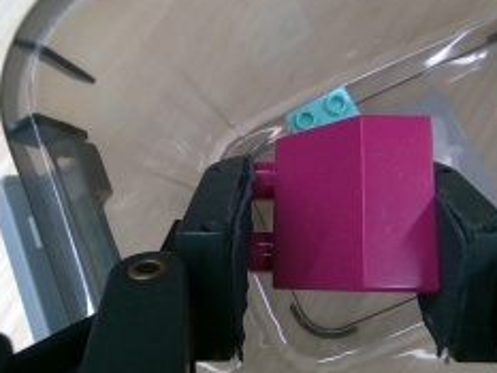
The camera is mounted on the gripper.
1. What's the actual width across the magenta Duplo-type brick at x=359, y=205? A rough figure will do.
Just about 3 cm.
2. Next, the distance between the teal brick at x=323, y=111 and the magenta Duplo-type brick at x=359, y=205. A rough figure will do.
I'd say 13 cm.
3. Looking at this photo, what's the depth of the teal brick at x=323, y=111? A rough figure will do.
The depth is 22 cm.
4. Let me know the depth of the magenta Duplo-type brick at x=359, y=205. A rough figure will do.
The camera is 9 cm from the magenta Duplo-type brick at x=359, y=205.
